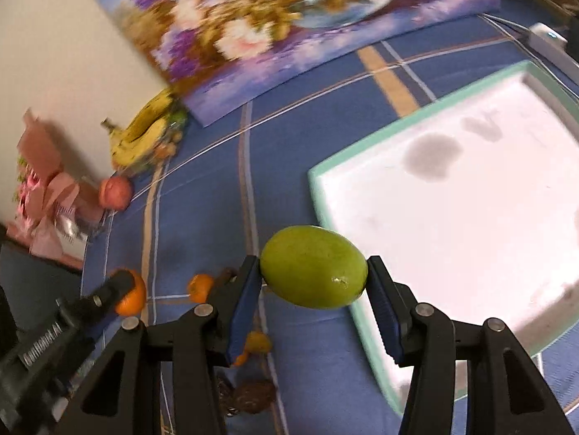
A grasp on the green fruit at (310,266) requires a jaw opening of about 0.048 m.
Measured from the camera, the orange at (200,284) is 0.250 m away.
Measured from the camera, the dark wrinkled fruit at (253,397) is 0.175 m away.
